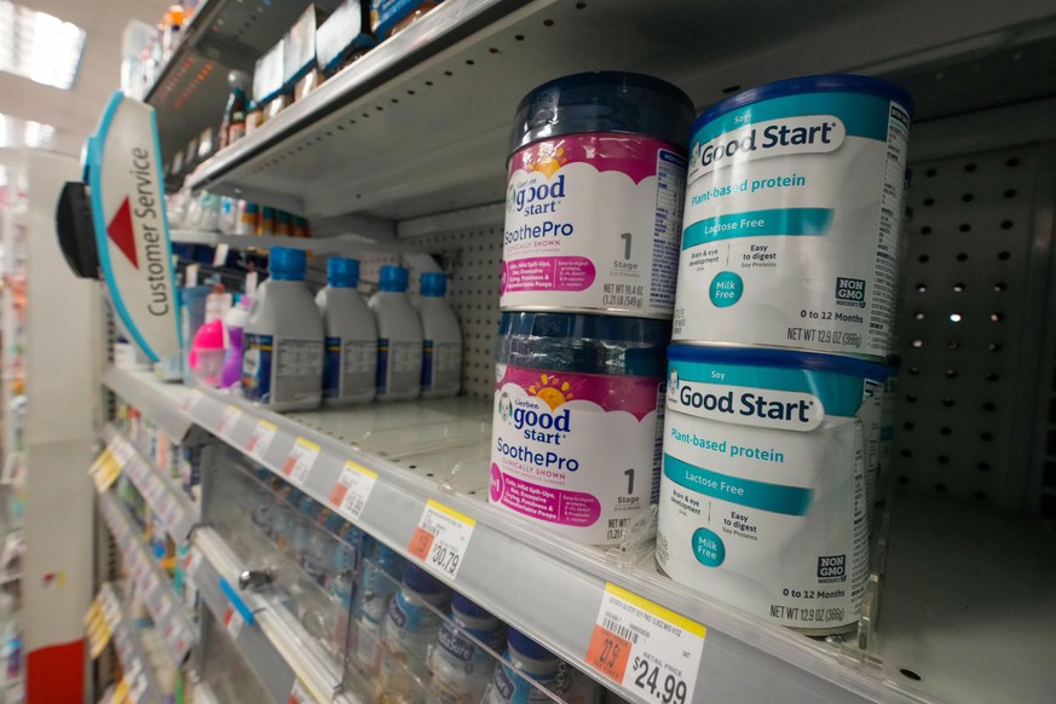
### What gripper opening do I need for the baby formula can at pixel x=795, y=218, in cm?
10.0 centimeters

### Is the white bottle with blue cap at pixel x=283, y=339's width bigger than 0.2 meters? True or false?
false

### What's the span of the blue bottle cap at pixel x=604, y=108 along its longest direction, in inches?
3.9 inches

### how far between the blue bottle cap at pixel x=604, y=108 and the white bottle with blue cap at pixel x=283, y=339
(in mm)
552 millimeters

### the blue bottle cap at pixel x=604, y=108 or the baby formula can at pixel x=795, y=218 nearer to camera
the baby formula can

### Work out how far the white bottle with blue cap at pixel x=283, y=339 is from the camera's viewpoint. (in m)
0.737 meters

